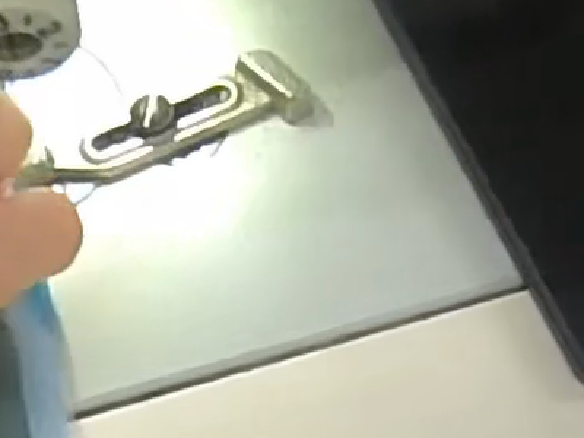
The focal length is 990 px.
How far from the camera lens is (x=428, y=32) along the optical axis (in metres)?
0.280

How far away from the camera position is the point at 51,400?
0.819 feet

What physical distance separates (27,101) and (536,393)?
0.514 feet

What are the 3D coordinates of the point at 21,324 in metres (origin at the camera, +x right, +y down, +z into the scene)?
(-0.068, 0.027, 0.257)

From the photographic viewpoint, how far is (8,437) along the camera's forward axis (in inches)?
9.46

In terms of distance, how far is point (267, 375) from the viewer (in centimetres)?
25.4

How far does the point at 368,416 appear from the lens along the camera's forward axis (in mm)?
244

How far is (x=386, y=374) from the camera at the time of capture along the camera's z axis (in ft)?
0.814

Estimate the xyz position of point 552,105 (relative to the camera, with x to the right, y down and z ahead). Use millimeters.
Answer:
(71, -31, 266)

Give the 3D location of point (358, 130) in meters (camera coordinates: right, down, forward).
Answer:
(0.019, -0.025, 0.280)

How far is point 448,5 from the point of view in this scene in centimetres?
28.2

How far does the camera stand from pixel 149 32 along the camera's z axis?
29.8 cm

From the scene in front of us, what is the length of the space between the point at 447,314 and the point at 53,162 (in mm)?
113

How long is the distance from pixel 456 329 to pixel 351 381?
0.099 feet

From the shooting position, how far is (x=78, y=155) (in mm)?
275
